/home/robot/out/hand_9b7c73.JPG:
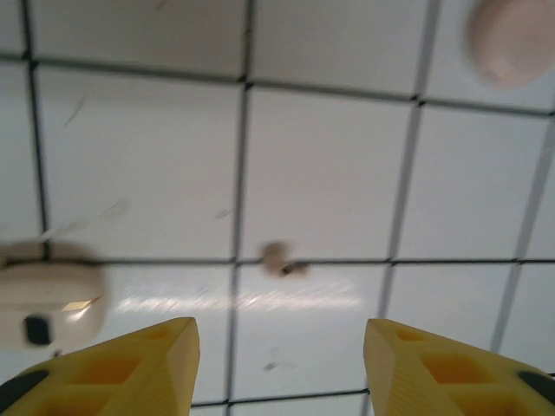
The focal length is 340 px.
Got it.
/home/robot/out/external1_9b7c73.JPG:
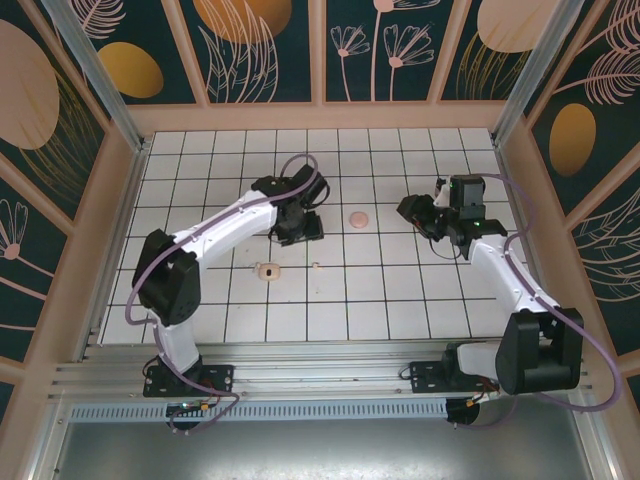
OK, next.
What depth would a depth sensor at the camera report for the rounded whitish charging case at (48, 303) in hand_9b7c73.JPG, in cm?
16.6cm
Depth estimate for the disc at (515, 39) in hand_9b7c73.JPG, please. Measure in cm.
17.8cm
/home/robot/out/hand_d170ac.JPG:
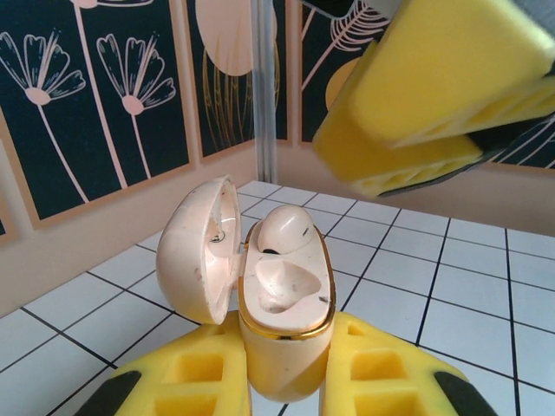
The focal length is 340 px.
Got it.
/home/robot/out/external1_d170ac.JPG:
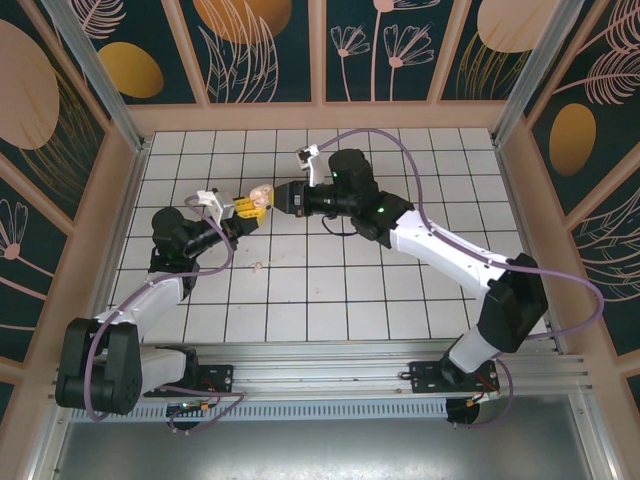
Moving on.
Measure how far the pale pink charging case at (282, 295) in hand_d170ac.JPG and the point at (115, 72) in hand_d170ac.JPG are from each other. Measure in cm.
58.0cm
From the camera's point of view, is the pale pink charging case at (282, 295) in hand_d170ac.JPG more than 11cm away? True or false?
False
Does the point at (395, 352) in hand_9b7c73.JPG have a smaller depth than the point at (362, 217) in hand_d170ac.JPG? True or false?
True
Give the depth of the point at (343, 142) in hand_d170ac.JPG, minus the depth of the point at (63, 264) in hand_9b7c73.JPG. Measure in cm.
-8.3cm
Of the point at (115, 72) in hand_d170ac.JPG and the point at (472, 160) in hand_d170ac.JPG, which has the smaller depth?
The point at (472, 160) in hand_d170ac.JPG
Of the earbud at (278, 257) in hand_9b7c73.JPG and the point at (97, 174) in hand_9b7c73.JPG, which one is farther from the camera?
The earbud at (278, 257) in hand_9b7c73.JPG
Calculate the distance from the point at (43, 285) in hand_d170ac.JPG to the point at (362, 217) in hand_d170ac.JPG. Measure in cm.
58.0cm
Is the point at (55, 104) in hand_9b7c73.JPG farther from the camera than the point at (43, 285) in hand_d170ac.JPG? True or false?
False
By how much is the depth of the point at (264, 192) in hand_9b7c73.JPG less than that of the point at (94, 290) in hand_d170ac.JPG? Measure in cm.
32.3cm
